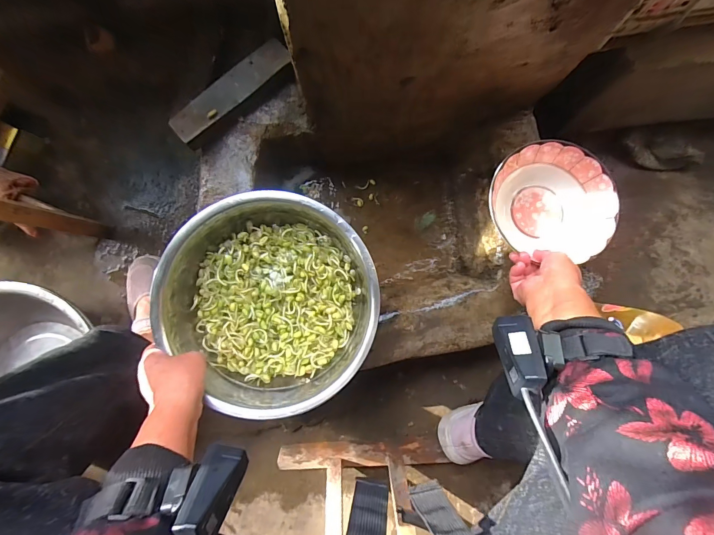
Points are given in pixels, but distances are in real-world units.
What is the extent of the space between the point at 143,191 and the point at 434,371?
0.639 meters

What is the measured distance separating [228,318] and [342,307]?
0.494 feet

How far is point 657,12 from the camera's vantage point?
1.455 feet

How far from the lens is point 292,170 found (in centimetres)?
62.0

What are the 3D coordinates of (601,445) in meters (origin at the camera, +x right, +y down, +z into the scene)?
(0.155, 0.113, 0.217)

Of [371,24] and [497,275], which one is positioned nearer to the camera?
[371,24]

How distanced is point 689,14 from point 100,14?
932 mm

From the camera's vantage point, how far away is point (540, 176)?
501 millimetres

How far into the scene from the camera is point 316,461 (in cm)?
59.2

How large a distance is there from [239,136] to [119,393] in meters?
0.376

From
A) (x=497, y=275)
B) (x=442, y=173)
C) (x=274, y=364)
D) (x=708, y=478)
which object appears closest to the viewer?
(x=708, y=478)

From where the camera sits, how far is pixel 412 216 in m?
0.633

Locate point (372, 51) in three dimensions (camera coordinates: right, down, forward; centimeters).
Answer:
(1.7, -22.7, 36.1)

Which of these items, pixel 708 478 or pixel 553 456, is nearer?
pixel 708 478

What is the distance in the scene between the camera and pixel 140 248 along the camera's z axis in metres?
0.632

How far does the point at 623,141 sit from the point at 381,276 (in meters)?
0.512

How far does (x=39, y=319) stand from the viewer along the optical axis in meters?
0.595

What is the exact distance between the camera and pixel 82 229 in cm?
55.9

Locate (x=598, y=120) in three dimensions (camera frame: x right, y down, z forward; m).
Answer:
(0.429, -0.261, 0.609)

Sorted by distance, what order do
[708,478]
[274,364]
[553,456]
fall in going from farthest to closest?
[274,364] → [553,456] → [708,478]

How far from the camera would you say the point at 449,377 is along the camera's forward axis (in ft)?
2.095

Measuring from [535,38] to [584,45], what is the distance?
7.6cm

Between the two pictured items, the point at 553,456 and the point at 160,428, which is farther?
the point at 160,428
